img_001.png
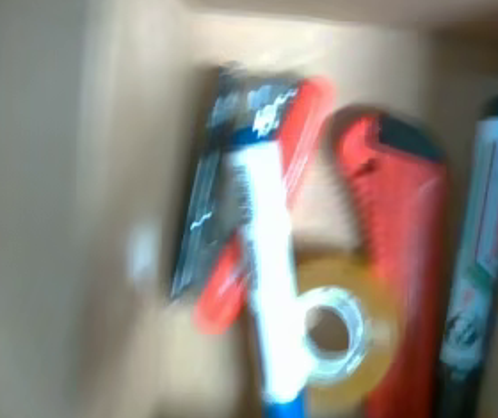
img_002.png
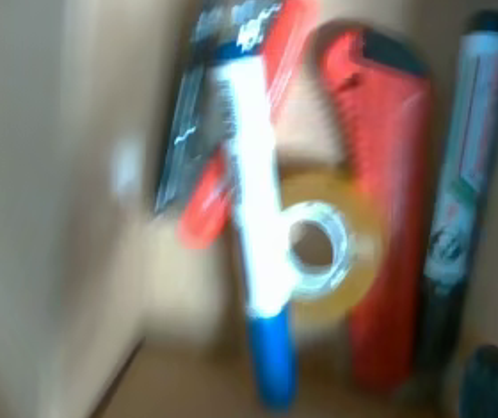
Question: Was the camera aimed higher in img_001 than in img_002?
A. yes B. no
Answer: A. yes

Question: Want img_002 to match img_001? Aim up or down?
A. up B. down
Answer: A. up

